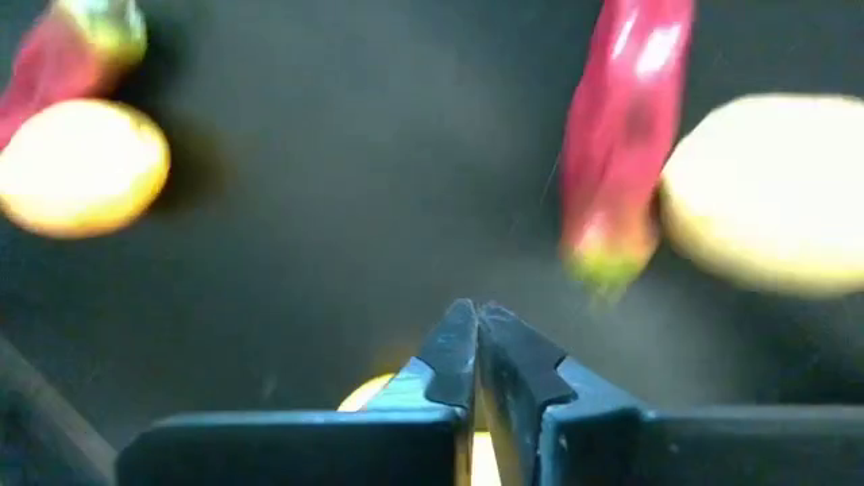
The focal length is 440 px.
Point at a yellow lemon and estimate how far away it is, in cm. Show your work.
Location: (85, 159)
Edges: (85, 99), (85, 236)
Apparent span = 236 - 99 = 137 px
True span ~ 6.7 cm
Depth = focal length * true span / apparent span = 440 * 6.7 / 137 = 21.5 cm
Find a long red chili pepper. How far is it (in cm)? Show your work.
Location: (625, 107)
Edges: (565, 131), (669, 149)
Apparent span = sqrt((669 - 565)**2 + (149 - 131)**2) = 106 px
True span ~ 4.1 cm
Depth = focal length * true span / apparent span = 440 * 4.1 / 106 = 17.0 cm
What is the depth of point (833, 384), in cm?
18.7
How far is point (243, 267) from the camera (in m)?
0.245
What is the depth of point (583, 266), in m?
0.174
